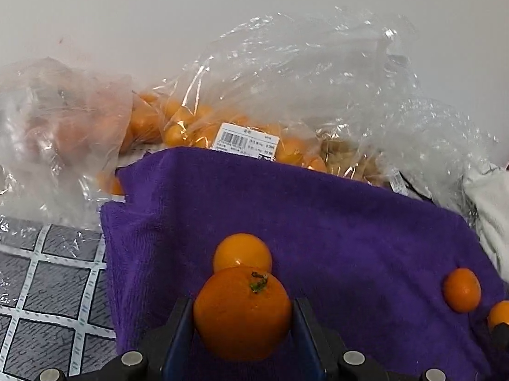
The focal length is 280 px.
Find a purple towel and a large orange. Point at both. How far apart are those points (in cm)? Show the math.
Purple towel: at (370, 254), depth ≈ 21.9 cm
Large orange: at (242, 306), depth ≈ 10.1 cm
Offset across the image ≈ 10.8 cm
Depth offset = 21.9 − 10.1 = 11.8 cm
Straight-line distance = √(offset across the image² + depth offset²) = √(10.8² + 11.8²) = 16.0 cm
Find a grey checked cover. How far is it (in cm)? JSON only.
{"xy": [53, 329], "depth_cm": 11.7}
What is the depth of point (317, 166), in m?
0.272
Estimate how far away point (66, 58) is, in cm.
25.0
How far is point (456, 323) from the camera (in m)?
0.182
